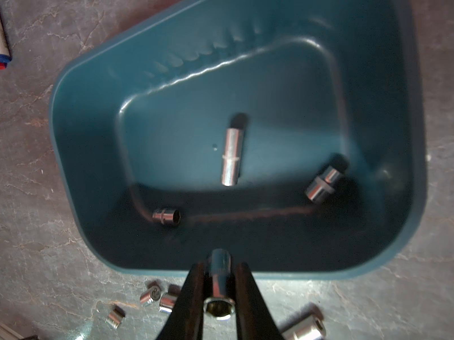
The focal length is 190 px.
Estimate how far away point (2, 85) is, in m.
0.27
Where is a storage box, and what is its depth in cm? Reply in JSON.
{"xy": [81, 117], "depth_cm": 17.9}
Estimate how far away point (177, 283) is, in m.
0.23
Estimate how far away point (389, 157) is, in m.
0.11
